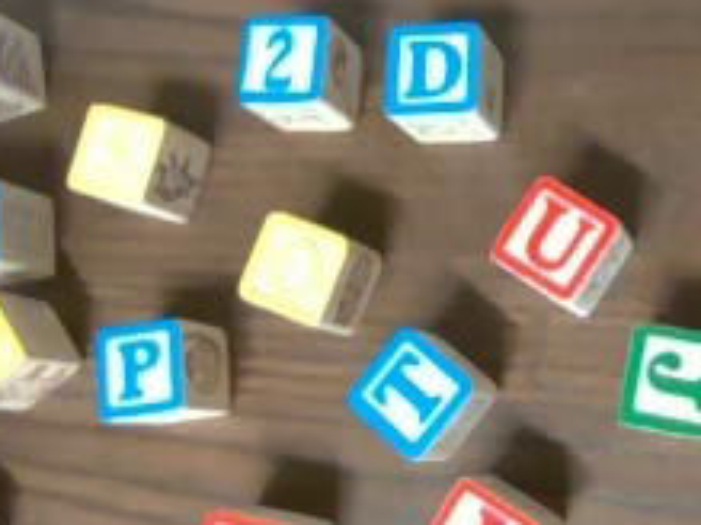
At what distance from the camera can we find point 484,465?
1.095ft

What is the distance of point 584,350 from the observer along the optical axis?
0.328 meters

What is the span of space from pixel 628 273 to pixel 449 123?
0.075 metres

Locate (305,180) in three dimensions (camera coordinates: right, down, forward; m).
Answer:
(-0.014, -0.028, 0.379)

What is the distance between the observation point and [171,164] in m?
0.376

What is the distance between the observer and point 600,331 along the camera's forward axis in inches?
12.85

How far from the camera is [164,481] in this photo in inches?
14.92

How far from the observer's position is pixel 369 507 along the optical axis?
1.139 ft

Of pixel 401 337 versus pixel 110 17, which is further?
pixel 110 17

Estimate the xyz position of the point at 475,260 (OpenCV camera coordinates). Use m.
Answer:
(0.042, -0.001, 0.348)

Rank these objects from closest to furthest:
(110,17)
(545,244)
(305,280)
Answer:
(545,244)
(305,280)
(110,17)

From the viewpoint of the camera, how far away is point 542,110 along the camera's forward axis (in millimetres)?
348

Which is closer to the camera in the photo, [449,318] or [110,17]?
[449,318]

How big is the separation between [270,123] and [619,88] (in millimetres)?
126

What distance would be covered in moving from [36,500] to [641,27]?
0.269 meters

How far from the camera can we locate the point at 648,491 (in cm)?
31.1

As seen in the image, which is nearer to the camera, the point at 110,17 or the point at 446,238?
the point at 446,238

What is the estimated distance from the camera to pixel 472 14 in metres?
0.365

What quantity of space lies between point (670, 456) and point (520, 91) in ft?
0.435

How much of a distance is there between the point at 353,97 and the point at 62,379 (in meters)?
0.145

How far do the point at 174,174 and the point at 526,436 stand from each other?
0.495 ft

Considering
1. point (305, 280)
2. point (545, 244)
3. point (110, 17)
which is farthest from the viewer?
point (110, 17)

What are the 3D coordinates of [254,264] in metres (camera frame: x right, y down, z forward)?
(-0.028, 0.001, 0.345)
